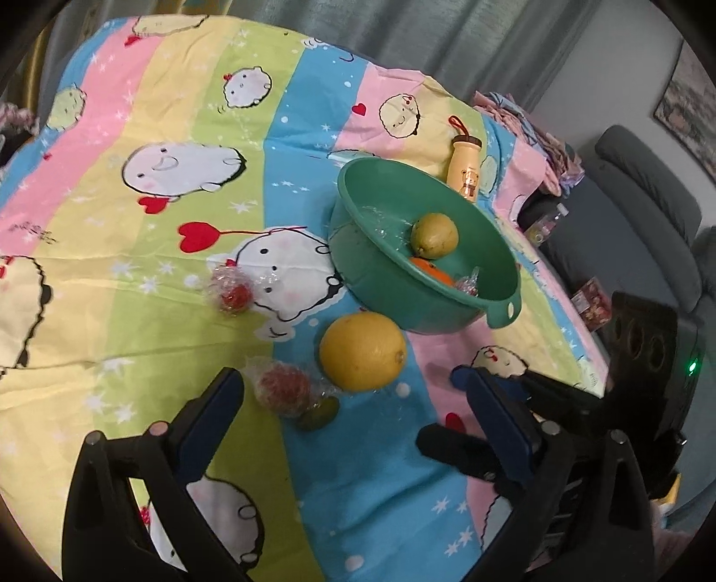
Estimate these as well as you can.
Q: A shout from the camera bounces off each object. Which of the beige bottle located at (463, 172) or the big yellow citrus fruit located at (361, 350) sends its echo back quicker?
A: The big yellow citrus fruit.
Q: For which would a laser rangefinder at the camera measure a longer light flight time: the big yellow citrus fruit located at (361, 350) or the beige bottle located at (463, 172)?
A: The beige bottle.
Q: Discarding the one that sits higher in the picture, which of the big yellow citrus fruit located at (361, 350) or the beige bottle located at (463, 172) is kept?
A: The big yellow citrus fruit.
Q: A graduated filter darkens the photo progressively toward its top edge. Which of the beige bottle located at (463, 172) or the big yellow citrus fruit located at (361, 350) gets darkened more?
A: The beige bottle.
